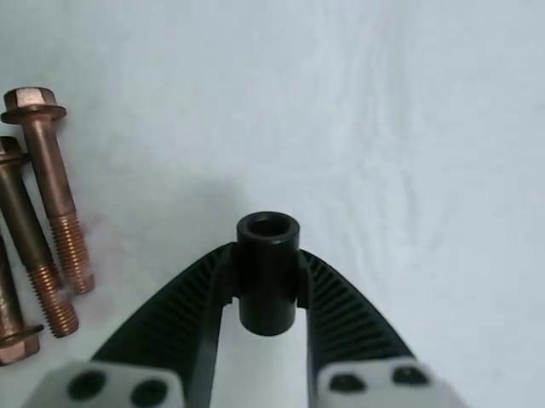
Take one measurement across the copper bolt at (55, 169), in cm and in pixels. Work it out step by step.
Actual size ≈ 6.1 cm
Edge pixels: (23, 87), (87, 250)
Apparent size = √((87 - 23)² + (250 - 87)²) = 175 px
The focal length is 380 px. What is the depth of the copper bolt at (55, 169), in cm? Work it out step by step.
Distance = focal length × actual size / apparent size = 380 × 6.1 / 175 = 13.2 cm
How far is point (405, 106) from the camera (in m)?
0.147
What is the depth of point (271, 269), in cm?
11.9
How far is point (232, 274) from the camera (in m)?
0.122
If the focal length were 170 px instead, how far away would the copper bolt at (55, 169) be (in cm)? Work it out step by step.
Distance = focal length × actual size / apparent size = 170 × 6.1 / 175 = 5.9 cm
